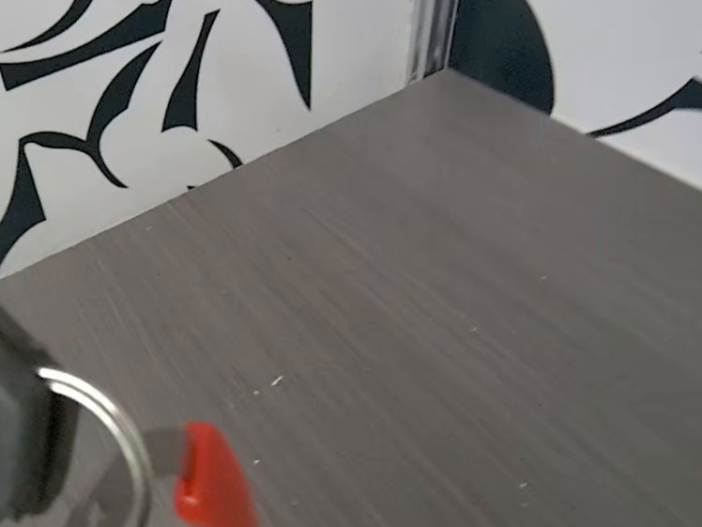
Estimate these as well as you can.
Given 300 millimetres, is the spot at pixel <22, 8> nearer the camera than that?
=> No
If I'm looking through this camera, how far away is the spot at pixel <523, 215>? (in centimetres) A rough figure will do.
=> About 62 centimetres
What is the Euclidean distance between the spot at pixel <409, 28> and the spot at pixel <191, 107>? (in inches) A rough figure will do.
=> About 11 inches
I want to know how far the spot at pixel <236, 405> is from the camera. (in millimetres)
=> About 451 millimetres
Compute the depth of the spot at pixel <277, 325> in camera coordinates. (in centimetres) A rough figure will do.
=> About 51 centimetres
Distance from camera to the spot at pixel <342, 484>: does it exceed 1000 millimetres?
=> No
